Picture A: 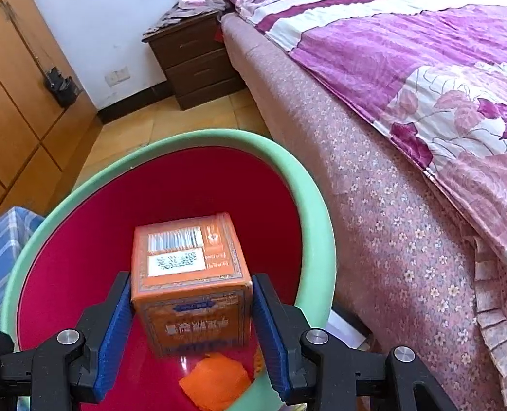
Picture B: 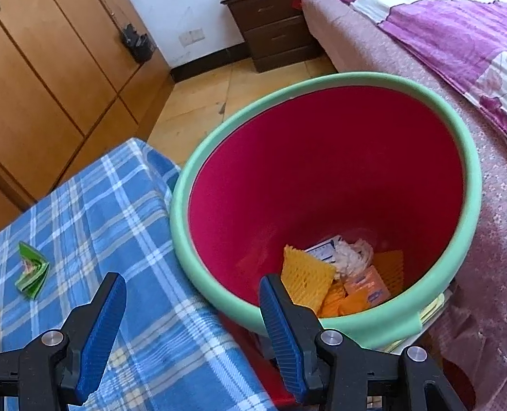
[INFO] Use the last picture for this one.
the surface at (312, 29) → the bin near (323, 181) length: 1314 mm
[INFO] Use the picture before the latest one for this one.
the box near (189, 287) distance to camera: 98 mm
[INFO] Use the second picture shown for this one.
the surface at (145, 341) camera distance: 191 mm
